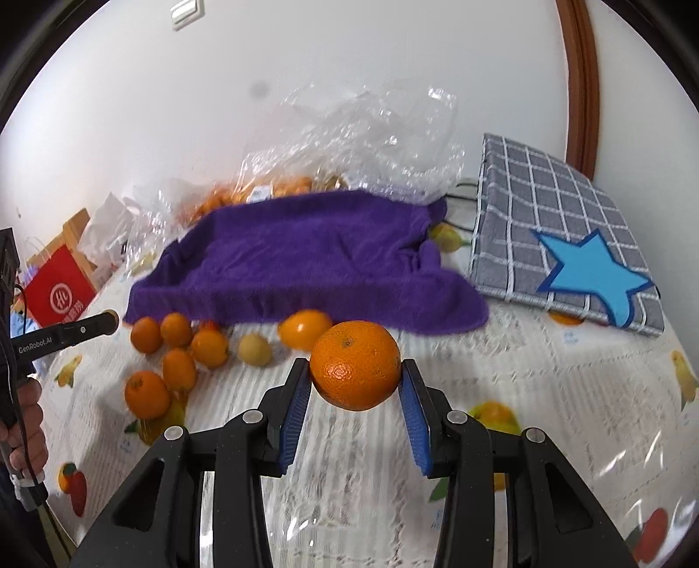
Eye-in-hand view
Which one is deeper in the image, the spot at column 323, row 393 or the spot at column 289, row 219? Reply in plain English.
It would be the spot at column 289, row 219.
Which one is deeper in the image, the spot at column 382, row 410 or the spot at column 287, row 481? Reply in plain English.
It would be the spot at column 382, row 410.
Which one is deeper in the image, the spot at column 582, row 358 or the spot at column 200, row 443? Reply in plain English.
It would be the spot at column 582, row 358.
